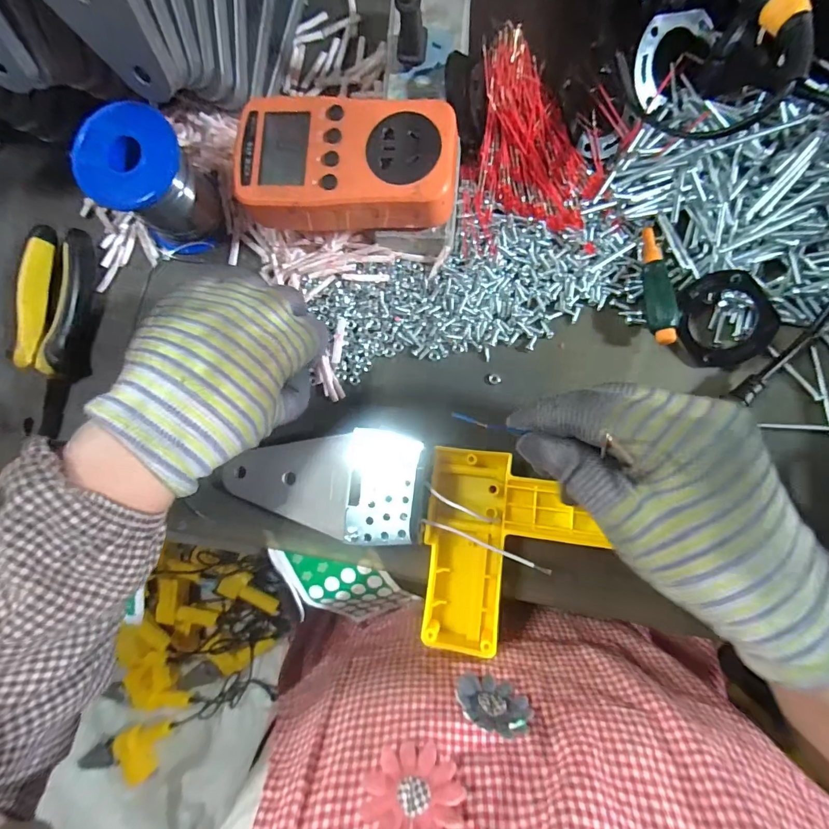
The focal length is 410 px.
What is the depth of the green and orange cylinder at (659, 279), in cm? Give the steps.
Opposite edges: (652, 227), (659, 344)
Actual size ≈ 7.3 cm
Size in the image = √((659 − 652)² + (344 − 227)²) = 117 px
Depth = focal length × actual size ÷ size in the image = 410 × 7.3 ÷ 117 = 25.6 cm
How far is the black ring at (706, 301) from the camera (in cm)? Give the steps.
Opposite edges: (677, 325), (780, 325)
Actual size ≈ 6.4 cm
Size in the image = 780 − 677 = 103 px
Depth = focal length × actual size ÷ size in the image = 410 × 6.4 ÷ 103 = 25.5 cm
